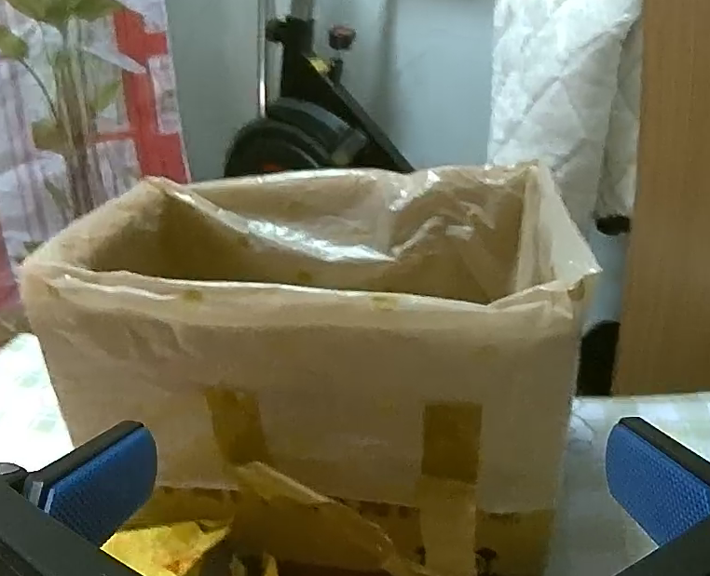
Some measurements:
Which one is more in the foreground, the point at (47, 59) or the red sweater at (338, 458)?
The camera can't see the red sweater from here.

